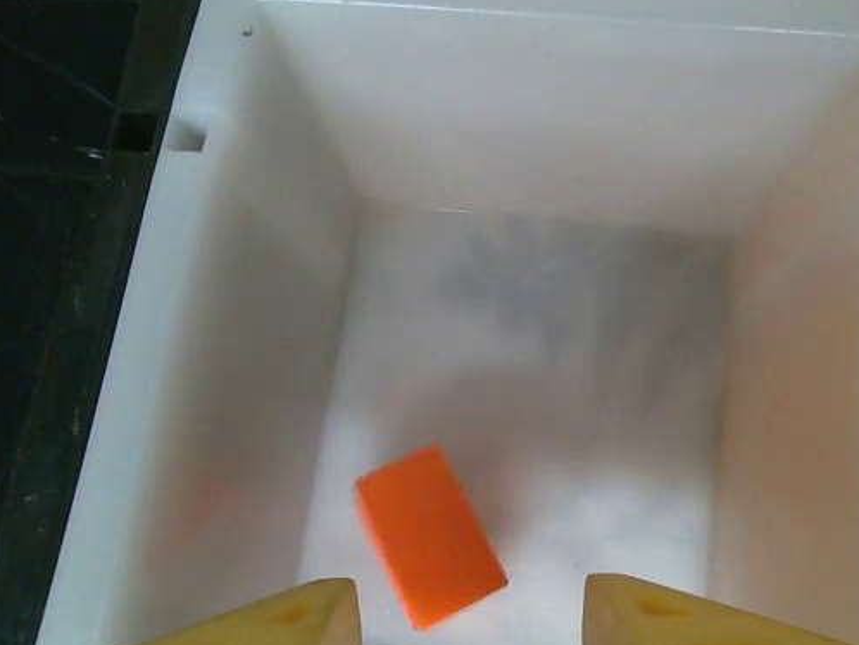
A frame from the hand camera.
From the middle of the image, which direction, left or right, should a sideways sweep go so that it meets the white bin at pixel (602, 235) on its way to the border?

right

Is the part of the white bin at pixel (602, 235) lost if only the left half of the frame is kept?

yes

